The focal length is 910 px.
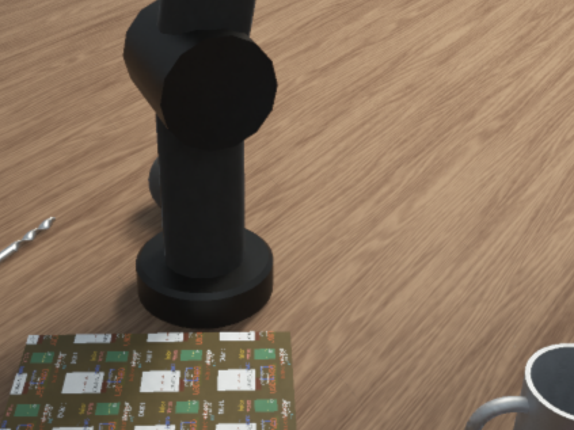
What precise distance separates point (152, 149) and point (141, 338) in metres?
0.334

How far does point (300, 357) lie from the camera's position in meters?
0.688

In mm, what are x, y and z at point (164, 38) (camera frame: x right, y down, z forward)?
(-83, -119, 618)

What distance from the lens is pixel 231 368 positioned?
2.128 feet

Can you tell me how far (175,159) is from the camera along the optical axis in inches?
26.06

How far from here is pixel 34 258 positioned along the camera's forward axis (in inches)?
31.23

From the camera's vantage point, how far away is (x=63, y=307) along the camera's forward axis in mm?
736

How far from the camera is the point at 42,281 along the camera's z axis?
2.510 feet

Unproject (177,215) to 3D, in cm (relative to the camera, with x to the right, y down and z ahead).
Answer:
(-8.3, 0.0, 68.8)

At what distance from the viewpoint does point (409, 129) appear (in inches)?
40.10

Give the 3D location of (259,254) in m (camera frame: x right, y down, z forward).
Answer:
(-0.022, 0.032, 0.742)

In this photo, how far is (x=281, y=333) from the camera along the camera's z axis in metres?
0.683

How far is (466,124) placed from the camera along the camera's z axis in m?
1.033
